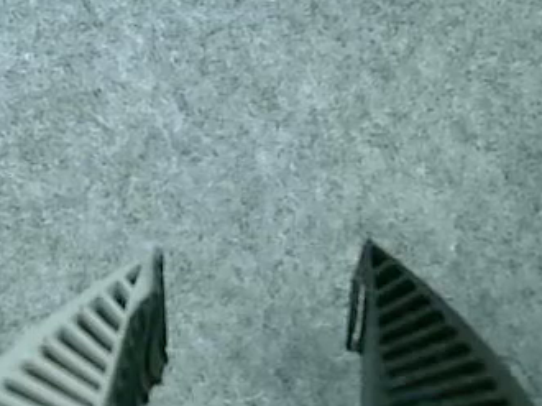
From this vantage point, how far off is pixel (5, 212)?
20.9 centimetres
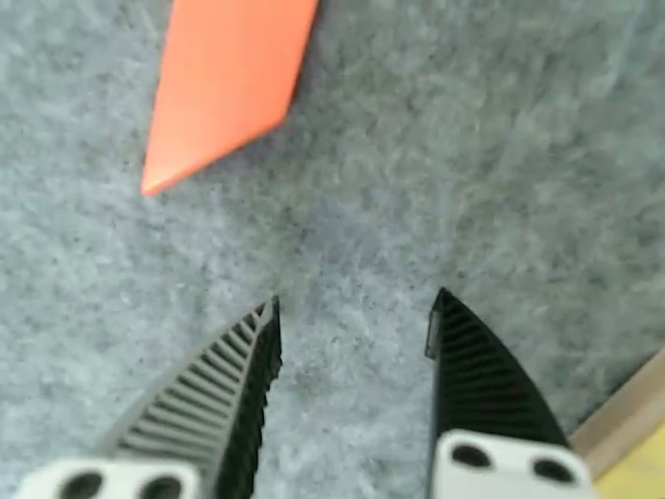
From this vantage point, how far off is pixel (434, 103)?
10.5 centimetres
